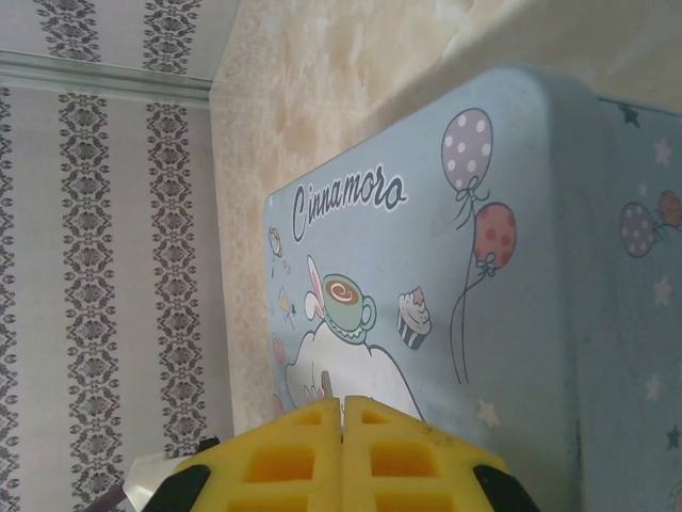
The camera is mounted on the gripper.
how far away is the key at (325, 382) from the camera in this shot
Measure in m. 0.139 meters
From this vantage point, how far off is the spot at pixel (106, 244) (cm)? 69.5 centimeters
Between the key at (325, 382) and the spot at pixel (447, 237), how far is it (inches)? 3.1 inches
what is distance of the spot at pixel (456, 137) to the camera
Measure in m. 0.077 meters
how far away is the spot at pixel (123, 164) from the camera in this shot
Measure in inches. 28.4 inches
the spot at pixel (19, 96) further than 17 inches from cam Yes
